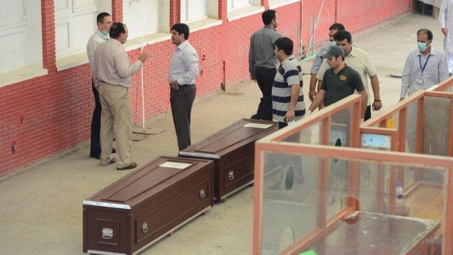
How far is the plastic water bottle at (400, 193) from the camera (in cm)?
724.6
